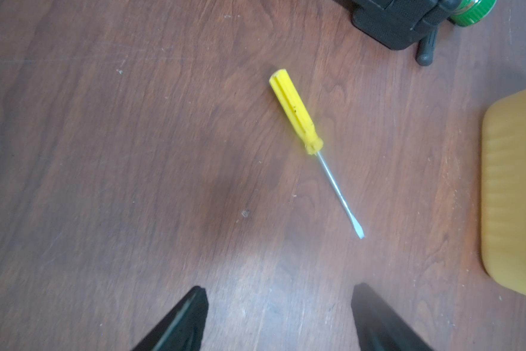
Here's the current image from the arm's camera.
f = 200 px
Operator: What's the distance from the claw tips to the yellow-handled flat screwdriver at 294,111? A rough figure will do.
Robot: That's about 12 cm.
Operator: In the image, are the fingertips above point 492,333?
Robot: Yes.
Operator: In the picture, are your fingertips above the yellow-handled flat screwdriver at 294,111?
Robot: No.
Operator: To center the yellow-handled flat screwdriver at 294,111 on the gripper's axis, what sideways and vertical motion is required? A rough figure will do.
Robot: It's 1 cm right and 6 cm up in the gripper's frame.
